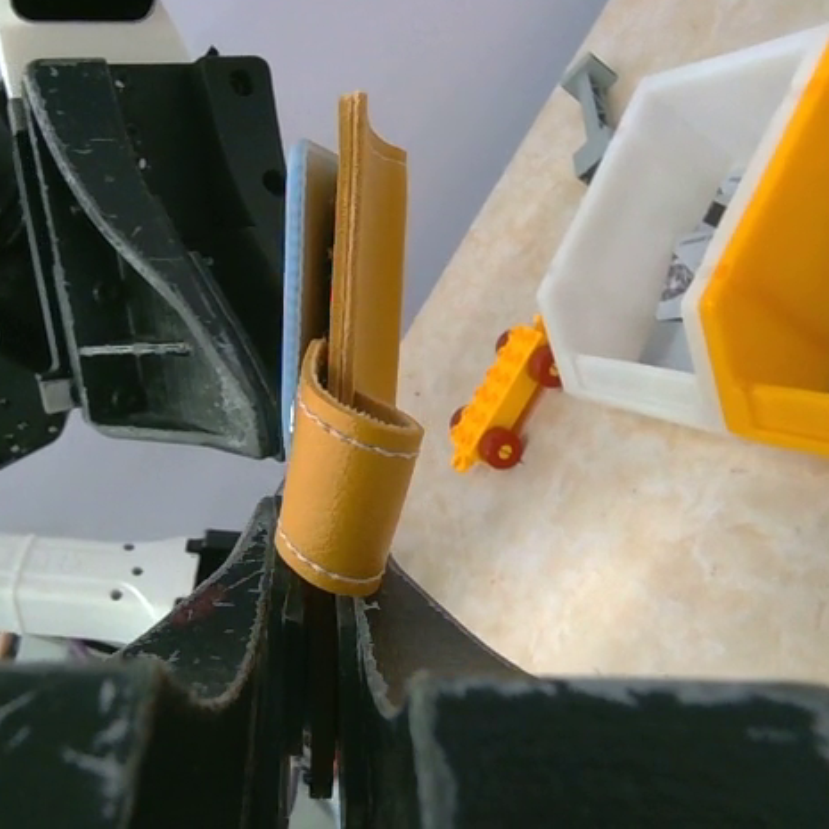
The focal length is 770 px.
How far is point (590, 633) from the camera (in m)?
0.41
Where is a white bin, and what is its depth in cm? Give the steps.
Pixel: (705, 120)
Endpoints: (619, 407), (713, 58)
Span in the image = sqrt((713 - 619)^2 + (407 - 58)^2) = 361 px
Actual span ≈ 18.6 cm
Distance from the camera = focal length * actual span / span in the image = 770 * 18.6 / 361 = 39.7 cm
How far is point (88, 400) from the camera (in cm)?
22.0
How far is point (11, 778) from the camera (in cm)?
3.1
